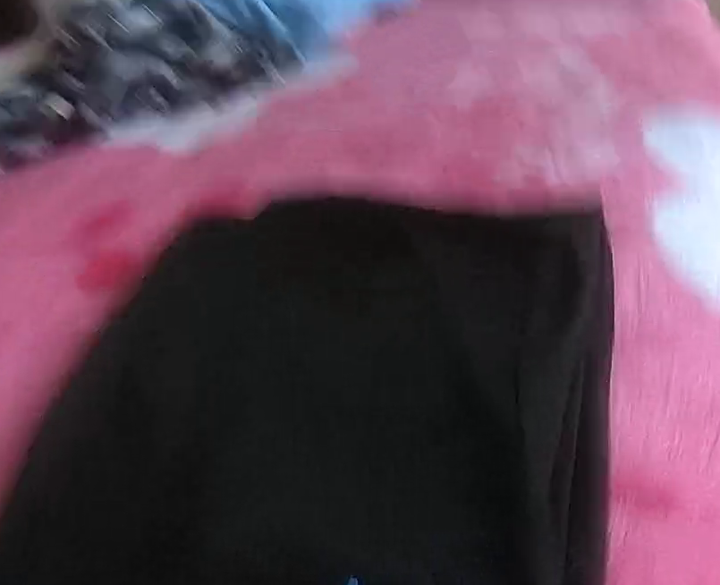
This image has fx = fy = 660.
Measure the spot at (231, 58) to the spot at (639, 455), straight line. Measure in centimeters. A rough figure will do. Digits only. 47
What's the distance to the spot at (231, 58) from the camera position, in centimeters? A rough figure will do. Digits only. 55
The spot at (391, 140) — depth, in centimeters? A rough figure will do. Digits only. 41
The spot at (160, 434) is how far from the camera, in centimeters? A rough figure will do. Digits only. 26
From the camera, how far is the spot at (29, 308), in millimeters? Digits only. 367
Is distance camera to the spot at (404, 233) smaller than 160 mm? No
